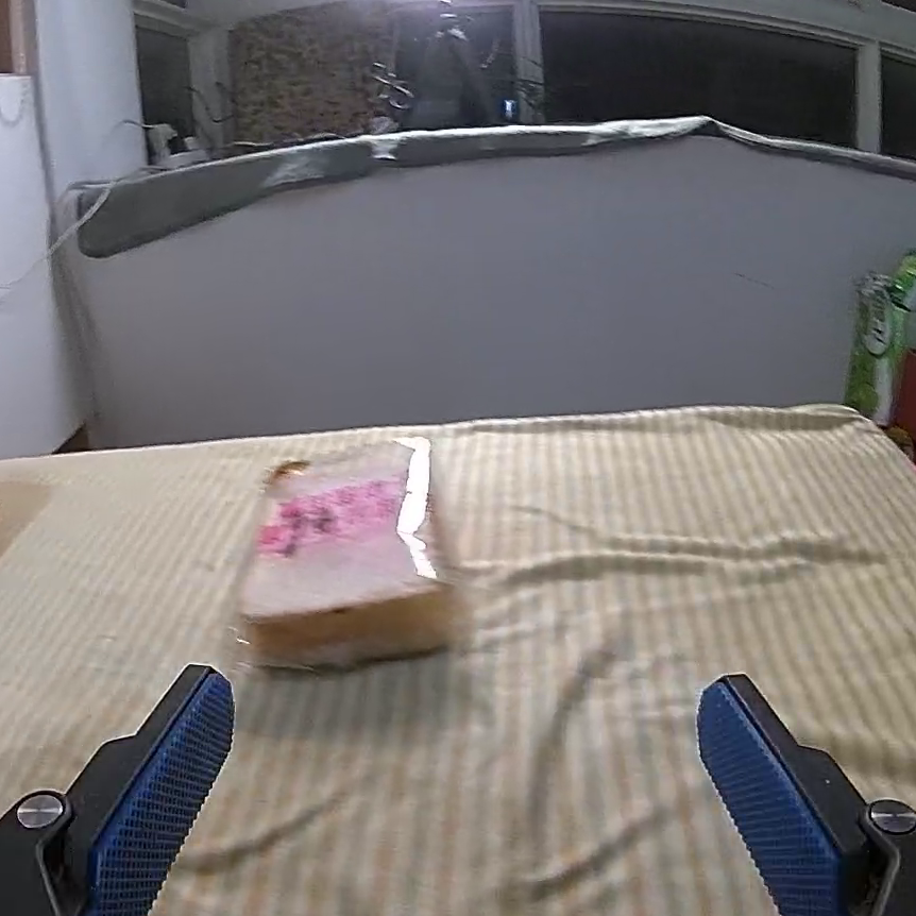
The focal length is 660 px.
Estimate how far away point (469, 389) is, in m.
0.828
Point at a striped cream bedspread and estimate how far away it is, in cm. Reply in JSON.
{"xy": [669, 593], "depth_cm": 25.7}
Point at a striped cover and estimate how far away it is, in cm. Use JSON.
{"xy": [669, 678], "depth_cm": 21.8}
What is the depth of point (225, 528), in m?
0.325
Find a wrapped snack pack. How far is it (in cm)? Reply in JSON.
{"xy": [345, 566], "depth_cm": 23.6}
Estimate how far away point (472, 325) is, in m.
0.783
